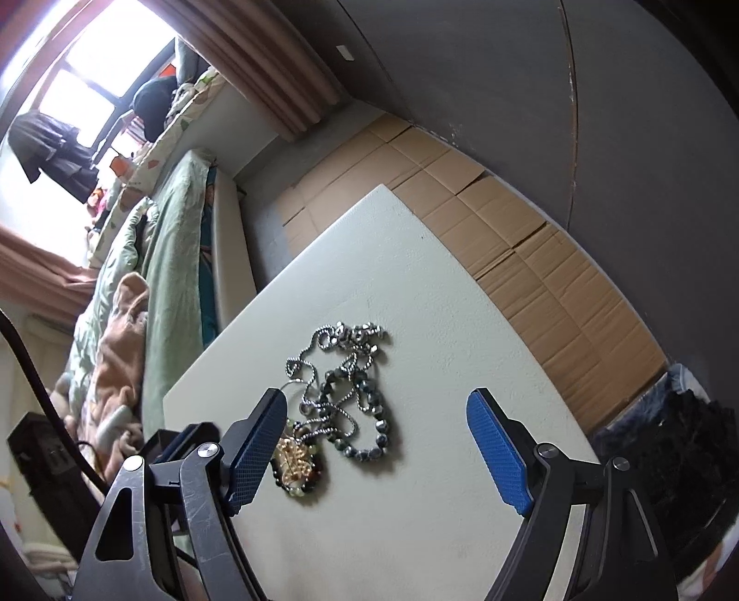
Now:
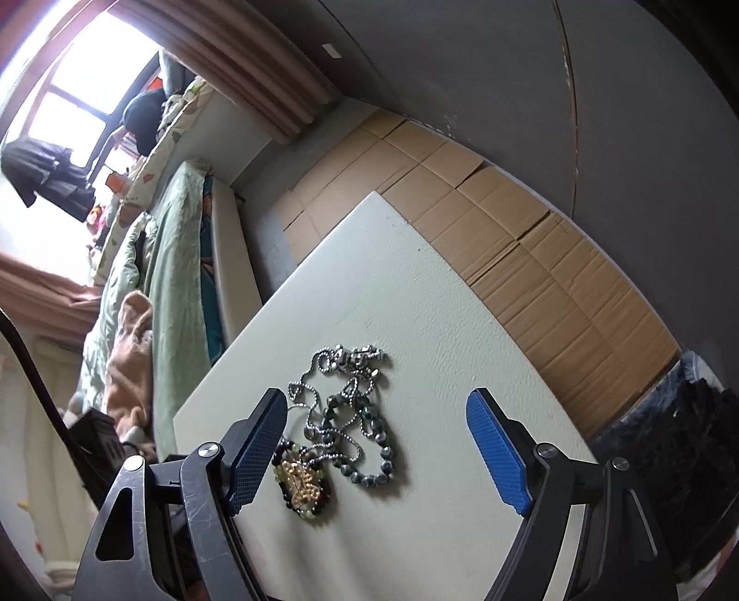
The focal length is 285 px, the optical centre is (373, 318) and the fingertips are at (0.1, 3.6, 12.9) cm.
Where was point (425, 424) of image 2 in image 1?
[422, 399]
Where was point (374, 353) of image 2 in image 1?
[374, 330]
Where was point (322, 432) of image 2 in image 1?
[318, 406]
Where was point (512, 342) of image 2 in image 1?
[514, 332]
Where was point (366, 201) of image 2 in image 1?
[374, 192]
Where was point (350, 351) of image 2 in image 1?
[351, 327]
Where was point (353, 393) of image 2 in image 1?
[352, 367]
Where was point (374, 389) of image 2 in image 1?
[372, 365]
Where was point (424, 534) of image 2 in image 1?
[416, 512]
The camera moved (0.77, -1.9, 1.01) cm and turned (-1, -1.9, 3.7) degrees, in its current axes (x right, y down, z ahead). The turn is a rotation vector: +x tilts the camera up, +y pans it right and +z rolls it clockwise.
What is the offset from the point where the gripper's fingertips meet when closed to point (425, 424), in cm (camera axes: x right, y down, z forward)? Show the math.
Same point in image 1: (422, 399)
Lens distortion: too large to triangulate
Depth by eye ≈ 16.2 cm
Right of the camera ≈ 3.1 cm
Down from the camera ≈ 6.4 cm
Offset = (right, down, depth) − fingertips = (3.1, 6.4, 16.2) − (0.1, 3.6, 12.9) = (3.0, 2.8, 3.3) cm
Between the fingers? no
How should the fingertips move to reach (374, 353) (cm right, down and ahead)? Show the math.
Same point in image 1: (374, 330)
Lens distortion: small
Without the rotation = (374, 330) rotated by (1, 1.9, -3.7) degrees = (384, 325)
Shift in y = 325 − 353 = -28 px
Pixels from centre = 325 − 318 = 7 px
Depth = (focal length × move down − pixels from centre × move ahead) ÷ shift = (285 × (-1.9) − 7 × 1.01) ÷ (-28) = (-541.5 − 7.07) ÷ (-28) = -548.57 ÷ (-28) = 19.6 cm
Right of the camera = (x − centre x) × depth ÷ focal length = (374 − 373) × 19.6 ÷ 285 = 0.1 cm
Down from the camera = (y − centre y) × depth ÷ focal length = (353 − 318) × 19.6 ÷ 285 = 2.4 cm
Offset = (right, down, depth) − fingertips = (0.1, 2.4, 19.6) − (0.1, 3.6, 12.9) = (0.0, -1.2, 6.7) cm
Between the fingers? no
